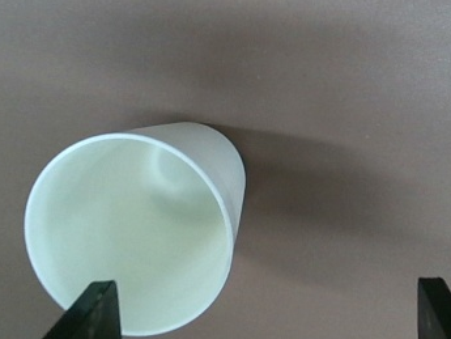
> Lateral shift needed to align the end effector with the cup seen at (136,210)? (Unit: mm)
left by 68 millimetres
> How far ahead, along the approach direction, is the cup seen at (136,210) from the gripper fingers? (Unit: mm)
roughly 83 millimetres
